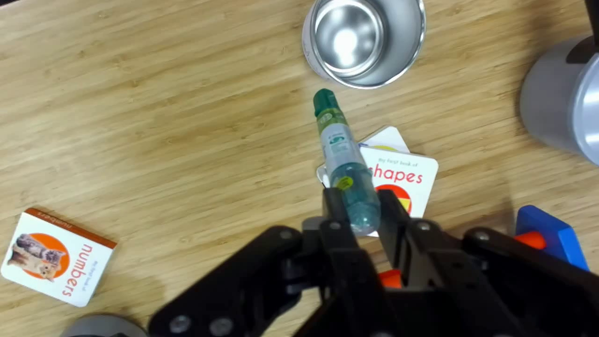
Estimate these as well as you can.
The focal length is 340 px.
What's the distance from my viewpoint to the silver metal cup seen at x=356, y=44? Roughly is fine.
339 millimeters.
